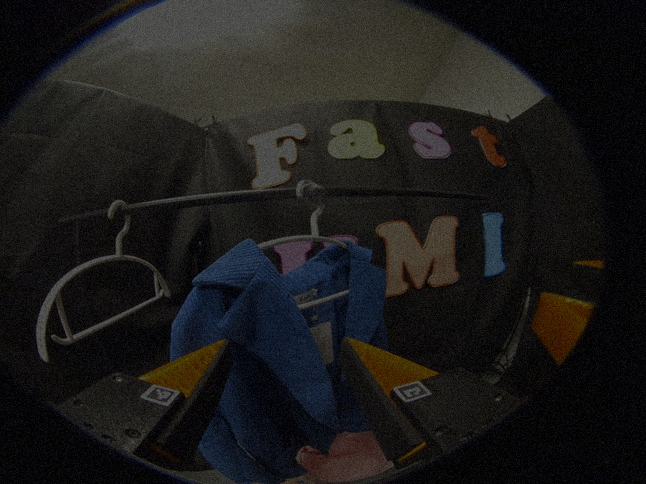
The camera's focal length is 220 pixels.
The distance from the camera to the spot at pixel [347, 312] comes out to 305 mm.
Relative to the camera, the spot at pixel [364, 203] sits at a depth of 741 mm.
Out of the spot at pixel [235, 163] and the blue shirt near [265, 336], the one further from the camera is the spot at pixel [235, 163].
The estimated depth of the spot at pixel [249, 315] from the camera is 151 mm.
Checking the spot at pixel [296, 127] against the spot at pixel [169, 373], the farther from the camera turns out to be the spot at pixel [296, 127].
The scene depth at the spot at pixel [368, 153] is 782 mm.
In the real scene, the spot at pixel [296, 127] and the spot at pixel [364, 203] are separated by 487 mm, point to point.
